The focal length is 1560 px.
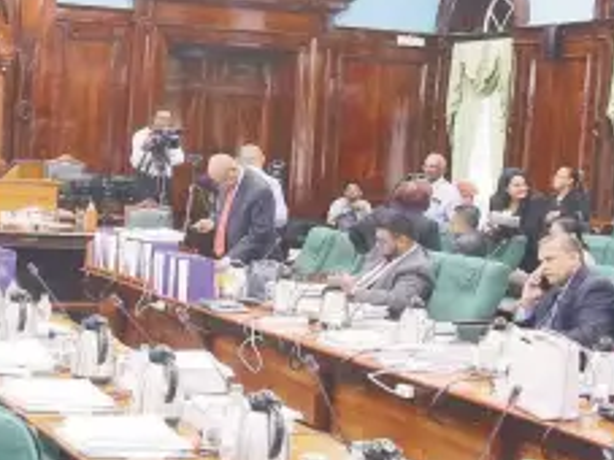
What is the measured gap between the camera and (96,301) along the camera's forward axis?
7932mm

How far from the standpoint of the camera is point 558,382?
4156mm

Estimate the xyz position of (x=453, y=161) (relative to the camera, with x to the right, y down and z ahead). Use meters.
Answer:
(1.30, -0.62, 14.27)

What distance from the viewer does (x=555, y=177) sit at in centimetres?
1197

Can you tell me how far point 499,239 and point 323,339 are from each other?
5.73 meters

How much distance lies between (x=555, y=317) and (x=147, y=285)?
8.13 ft

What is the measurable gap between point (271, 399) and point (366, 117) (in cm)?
1124

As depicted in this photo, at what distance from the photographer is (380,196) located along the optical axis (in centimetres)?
1455

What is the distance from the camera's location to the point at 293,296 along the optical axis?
6.37 meters

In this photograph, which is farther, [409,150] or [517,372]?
[409,150]

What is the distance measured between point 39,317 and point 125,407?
4.45ft

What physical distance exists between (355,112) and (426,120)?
0.71 m

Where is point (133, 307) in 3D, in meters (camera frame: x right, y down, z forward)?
(-0.80, 0.36, 7.23)

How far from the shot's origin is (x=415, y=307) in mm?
5660

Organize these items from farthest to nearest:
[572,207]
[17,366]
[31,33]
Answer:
[31,33], [572,207], [17,366]

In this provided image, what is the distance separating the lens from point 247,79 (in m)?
14.1

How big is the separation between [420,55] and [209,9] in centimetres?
208

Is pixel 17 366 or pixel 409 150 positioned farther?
pixel 409 150

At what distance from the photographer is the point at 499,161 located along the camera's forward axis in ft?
45.0

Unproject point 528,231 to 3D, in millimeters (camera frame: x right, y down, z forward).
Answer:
(1525, 12, 11053)

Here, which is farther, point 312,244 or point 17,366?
point 312,244

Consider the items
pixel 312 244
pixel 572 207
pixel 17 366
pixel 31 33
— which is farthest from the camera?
pixel 31 33

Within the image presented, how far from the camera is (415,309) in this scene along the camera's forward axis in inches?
219
